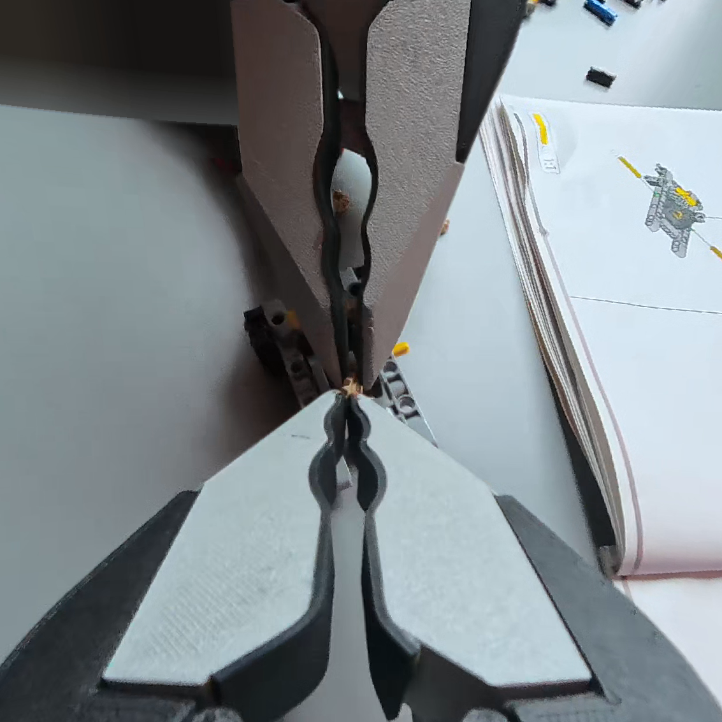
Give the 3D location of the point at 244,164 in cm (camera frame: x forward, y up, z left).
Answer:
(14.9, 5.0, 3.2)

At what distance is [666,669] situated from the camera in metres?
0.061

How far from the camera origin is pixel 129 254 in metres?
0.228

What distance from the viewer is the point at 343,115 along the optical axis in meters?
0.201

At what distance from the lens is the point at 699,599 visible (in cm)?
18.0

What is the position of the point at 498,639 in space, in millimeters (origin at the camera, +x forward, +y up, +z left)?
(64, -38, -19)

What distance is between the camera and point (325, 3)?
166mm

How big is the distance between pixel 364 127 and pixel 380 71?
0.013m

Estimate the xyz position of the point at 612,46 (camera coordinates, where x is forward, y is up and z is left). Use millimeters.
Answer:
(368, 190, -157)

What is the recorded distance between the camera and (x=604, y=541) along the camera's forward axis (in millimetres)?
191

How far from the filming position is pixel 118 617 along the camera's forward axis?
0.216ft

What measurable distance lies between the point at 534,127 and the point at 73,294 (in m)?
0.243

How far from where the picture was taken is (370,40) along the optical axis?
0.473 feet

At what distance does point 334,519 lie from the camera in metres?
0.179
